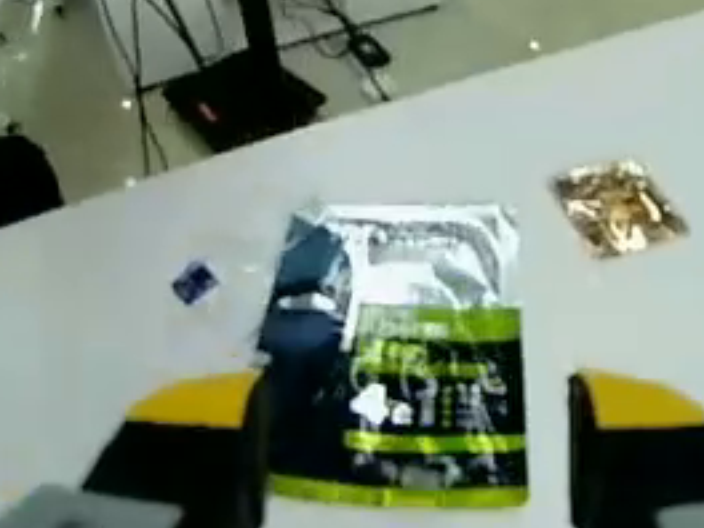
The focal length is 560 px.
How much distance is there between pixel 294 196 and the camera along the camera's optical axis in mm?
315

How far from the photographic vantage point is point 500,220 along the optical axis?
0.29 metres

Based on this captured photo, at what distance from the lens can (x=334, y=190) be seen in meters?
0.32

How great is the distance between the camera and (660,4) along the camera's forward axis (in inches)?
70.69

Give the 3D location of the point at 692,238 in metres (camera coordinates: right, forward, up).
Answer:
(0.179, 0.260, 0.005)

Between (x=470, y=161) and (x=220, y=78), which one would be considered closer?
(x=470, y=161)

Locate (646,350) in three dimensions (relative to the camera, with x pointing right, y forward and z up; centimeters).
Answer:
(13.0, 22.7, -4.5)

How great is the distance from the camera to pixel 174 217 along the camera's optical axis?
1.028 feet

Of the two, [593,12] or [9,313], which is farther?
[593,12]

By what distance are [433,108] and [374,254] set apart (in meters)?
0.13

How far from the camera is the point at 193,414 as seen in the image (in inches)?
3.89

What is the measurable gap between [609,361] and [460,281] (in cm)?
8.1

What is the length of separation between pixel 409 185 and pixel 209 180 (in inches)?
4.76

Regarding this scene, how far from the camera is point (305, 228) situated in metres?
0.30

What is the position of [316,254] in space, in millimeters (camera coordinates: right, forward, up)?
(-18, 283, 5)

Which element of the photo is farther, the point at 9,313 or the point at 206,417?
the point at 9,313

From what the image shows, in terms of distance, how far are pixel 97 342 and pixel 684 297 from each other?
290mm

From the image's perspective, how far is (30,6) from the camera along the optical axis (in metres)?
2.42

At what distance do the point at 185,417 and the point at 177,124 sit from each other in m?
1.65

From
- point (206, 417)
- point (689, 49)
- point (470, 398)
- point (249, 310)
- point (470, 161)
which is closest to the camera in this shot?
point (206, 417)

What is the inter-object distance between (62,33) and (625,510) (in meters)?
2.72

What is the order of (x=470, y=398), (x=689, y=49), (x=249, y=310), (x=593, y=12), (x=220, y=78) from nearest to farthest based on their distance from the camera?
(x=470, y=398), (x=249, y=310), (x=689, y=49), (x=220, y=78), (x=593, y=12)

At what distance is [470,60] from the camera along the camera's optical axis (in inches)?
65.60
